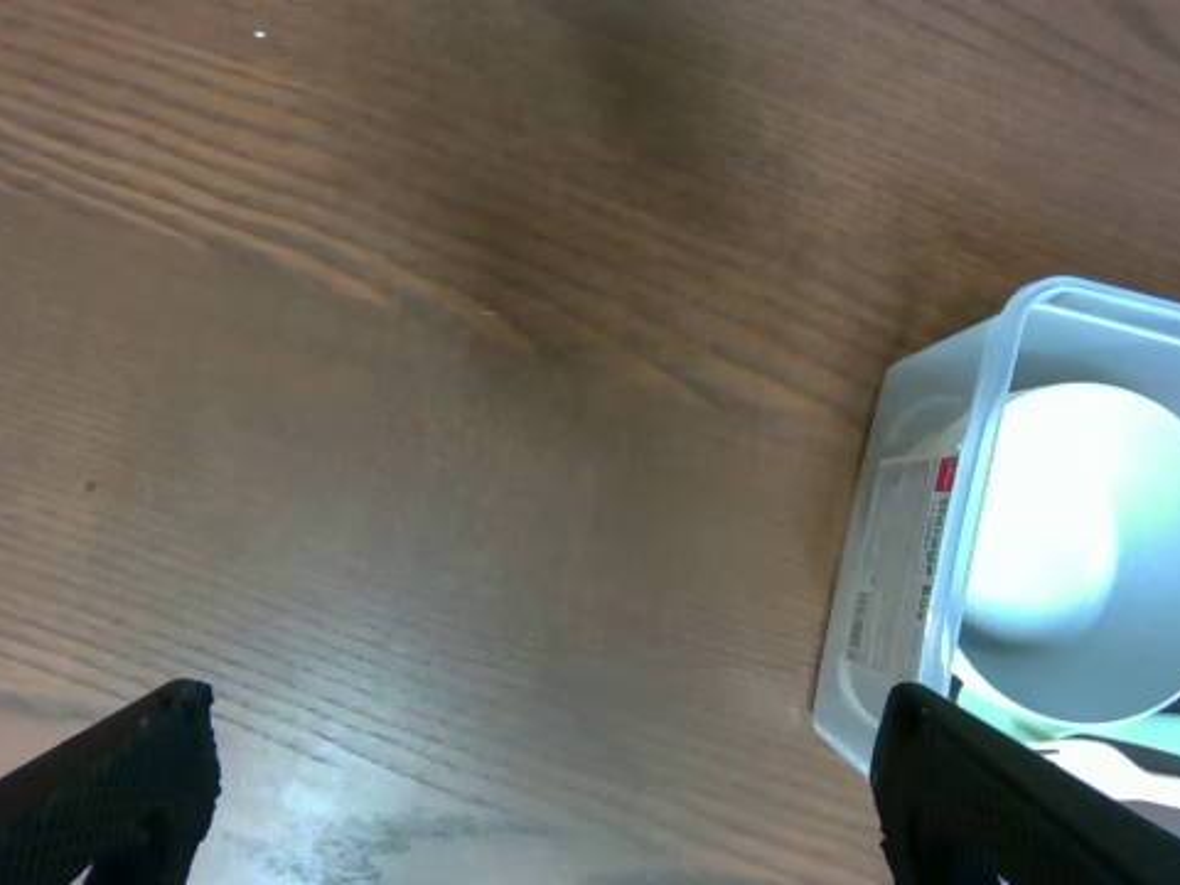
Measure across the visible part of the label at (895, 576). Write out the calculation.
Actual size: about 7.6 cm
Opposite edges: (877, 670), (918, 458)
Size in pixels = sqrt((918 - 877)^2 + (670 - 458)^2) = 216 px
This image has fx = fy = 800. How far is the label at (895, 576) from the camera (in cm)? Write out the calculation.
Distance from the camera = focal length * actual size / size in pixels = 800 * 7.6 / 216 = 28.1 cm
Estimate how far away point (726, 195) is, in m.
0.340
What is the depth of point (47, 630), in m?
0.305
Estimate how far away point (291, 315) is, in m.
0.321
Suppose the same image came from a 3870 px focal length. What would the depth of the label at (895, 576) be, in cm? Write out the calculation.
Distance from the camera = focal length * actual size / size in pixels = 3870 * 7.6 / 216 = 136.2 cm
